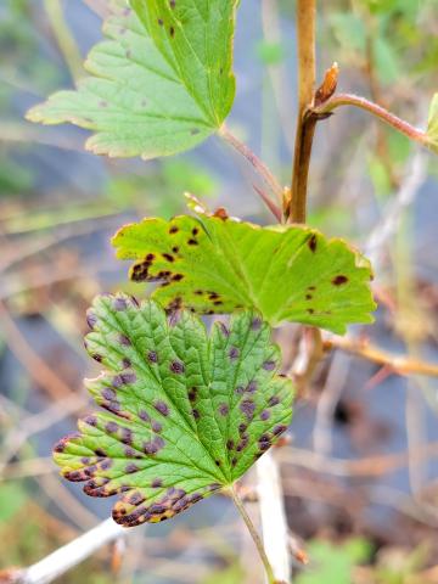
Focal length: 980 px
<question>Compute the depth of the diseased leaf tissue at (174, 406) in camera coordinates.
a) 14.0 cm
b) 8.9 cm</question>
<answer>a)</answer>
<question>The green leaf at (250, 270): more than 35 cm from the lens or not?
a) Yes
b) No</question>
<answer>b)</answer>
<question>Report the point-to-point distance between the green leaf at (250, 270) and the diseased leaf tissue at (174, 406).</question>
<answer>2.2 cm.</answer>
<question>Give me the depth of pixel (121, 125).
a) 15.5 cm
b) 8.6 cm</question>
<answer>a)</answer>
<question>From this vantage point, how far off is pixel (192, 133)?
a) 15.4 cm
b) 23.0 cm</question>
<answer>a)</answer>
<question>Now find how far pixel (192, 133) is from pixel (264, 415).
a) 4.6 cm
b) 2.7 cm</question>
<answer>a)</answer>
<question>What's the camera depth reading for pixel (264, 415)?
a) 9.0 cm
b) 13.9 cm</question>
<answer>b)</answer>
